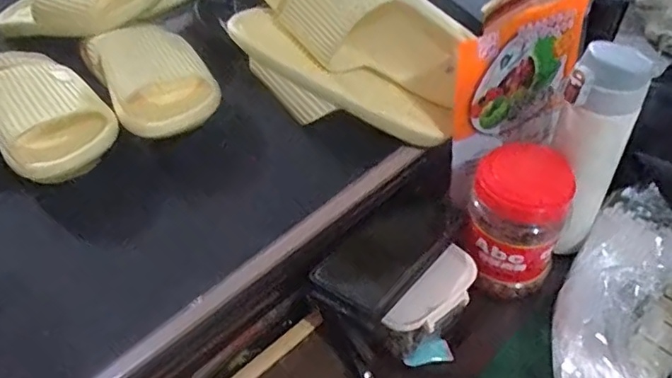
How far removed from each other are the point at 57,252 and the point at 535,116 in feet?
1.659

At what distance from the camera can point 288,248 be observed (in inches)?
19.25

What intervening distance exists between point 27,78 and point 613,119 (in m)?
0.554

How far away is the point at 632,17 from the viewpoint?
2.142 m

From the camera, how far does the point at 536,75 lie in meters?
0.566

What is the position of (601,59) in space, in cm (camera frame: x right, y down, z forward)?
(22.7, -11.1, 47.2)

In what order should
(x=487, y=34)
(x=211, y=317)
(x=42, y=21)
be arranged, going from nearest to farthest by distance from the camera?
(x=211, y=317)
(x=487, y=34)
(x=42, y=21)

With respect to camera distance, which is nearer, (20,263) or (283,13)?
(20,263)

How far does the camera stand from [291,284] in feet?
1.655

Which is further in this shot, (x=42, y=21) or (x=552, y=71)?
(x=42, y=21)

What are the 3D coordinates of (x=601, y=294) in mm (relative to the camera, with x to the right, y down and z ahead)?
(250, 99, 519)

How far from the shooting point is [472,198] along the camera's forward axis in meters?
0.530

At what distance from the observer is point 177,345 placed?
434 millimetres

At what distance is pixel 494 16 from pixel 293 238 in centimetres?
27.1

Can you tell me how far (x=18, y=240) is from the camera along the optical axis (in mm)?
513

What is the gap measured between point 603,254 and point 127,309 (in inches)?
18.98

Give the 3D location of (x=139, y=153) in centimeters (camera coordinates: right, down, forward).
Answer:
(-20.5, -3.7, 57.7)

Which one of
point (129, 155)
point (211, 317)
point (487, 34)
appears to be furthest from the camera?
point (129, 155)

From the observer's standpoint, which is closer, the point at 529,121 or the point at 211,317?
the point at 211,317

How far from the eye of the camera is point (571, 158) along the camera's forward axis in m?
0.526

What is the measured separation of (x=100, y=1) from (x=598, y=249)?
25.07 inches

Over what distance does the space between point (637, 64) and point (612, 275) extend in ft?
0.654

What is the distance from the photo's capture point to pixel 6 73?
530mm
